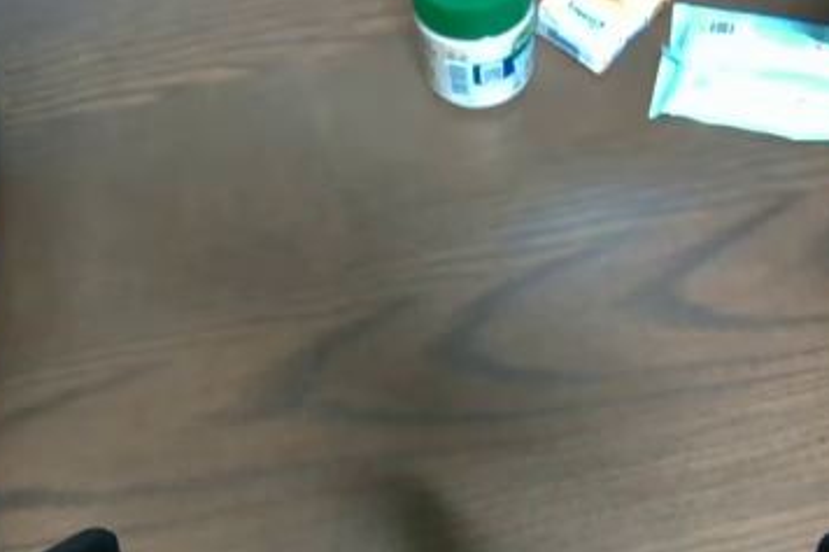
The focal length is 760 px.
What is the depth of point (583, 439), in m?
0.374
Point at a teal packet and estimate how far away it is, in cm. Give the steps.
Location: (790, 80)
Opposite edges: (769, 132), (789, 19)
Span in pixels = sqrt((789 - 769)**2 + (132 - 19)**2) = 115 px
True span ~ 6.8 cm
Distance from the camera = focal length * true span / span in pixels = 760 * 6.8 / 115 = 44.9 cm
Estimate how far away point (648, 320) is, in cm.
39.6
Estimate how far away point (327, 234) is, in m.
0.429
